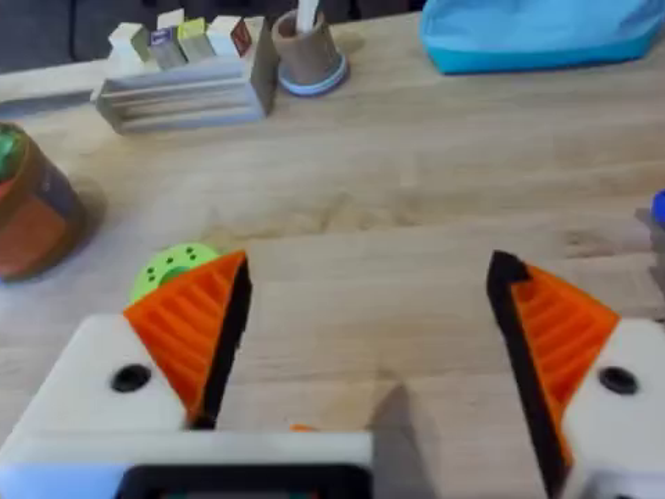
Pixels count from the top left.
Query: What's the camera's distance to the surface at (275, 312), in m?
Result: 0.435 meters
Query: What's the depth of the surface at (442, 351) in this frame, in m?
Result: 0.386 meters
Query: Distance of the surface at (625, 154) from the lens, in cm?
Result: 43.8 centimeters
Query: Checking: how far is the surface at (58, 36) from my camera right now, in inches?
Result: 102.7 inches
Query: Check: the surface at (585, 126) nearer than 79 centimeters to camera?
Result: Yes
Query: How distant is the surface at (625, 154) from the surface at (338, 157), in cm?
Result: 26.6 centimeters
